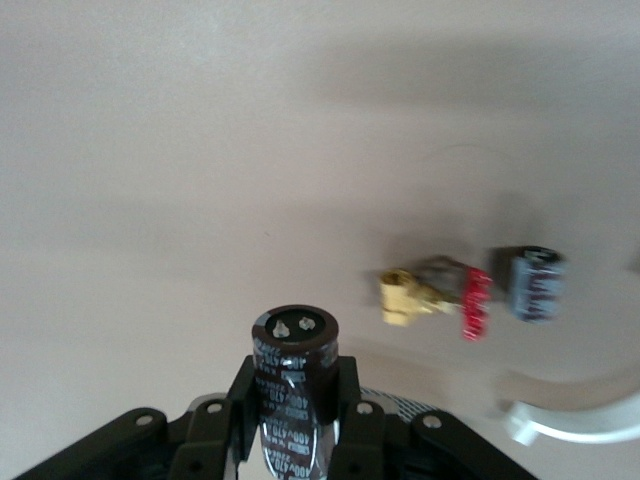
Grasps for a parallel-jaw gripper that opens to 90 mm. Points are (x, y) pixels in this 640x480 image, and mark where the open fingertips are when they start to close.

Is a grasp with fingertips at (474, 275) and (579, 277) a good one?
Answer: No

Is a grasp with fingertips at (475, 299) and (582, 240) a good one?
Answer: No

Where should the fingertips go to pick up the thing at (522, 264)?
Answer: [[492, 279], [561, 276]]

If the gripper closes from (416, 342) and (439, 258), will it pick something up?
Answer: No

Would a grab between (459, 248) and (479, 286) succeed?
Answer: No

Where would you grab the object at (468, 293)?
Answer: [[454, 330], [485, 242]]

